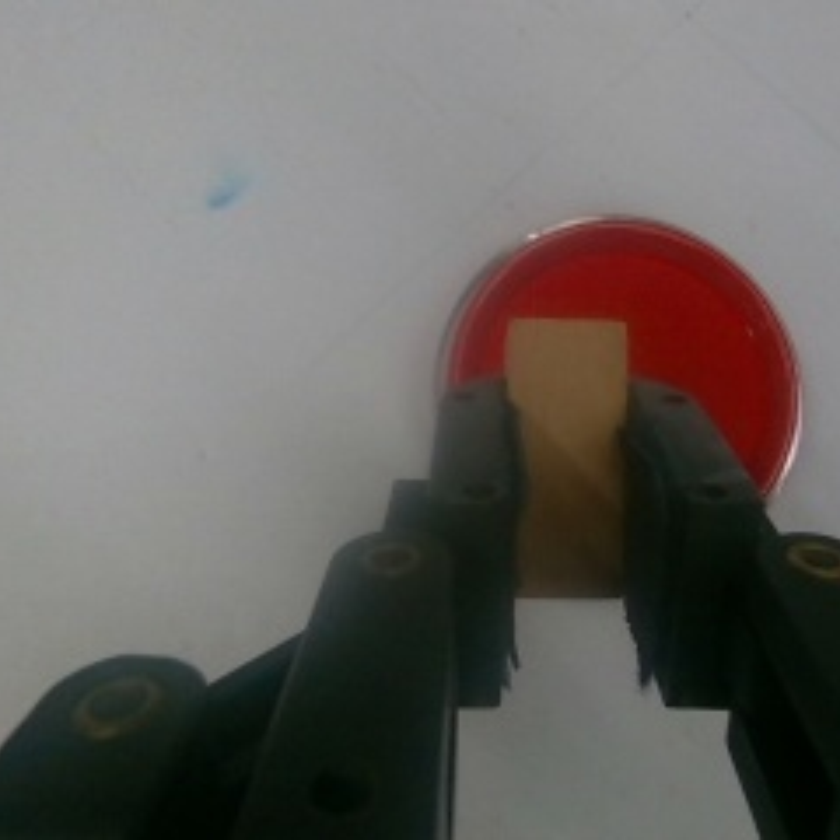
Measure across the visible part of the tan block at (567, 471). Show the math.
Actual size ≈ 3.7 cm
Edges: (567, 320), (567, 596)
Size in the image = 596 − 320 = 276 px
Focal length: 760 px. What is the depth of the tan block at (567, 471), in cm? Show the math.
Distance = focal length × actual size ÷ size in the image = 760 × 3.7 ÷ 276 = 10.2 cm
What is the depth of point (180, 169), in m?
0.18
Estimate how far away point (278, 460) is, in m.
0.17
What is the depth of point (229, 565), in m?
0.17
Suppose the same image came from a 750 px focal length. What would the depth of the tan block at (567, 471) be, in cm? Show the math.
Distance = focal length × actual size ÷ size in the image = 750 × 3.7 ÷ 276 = 10.1 cm
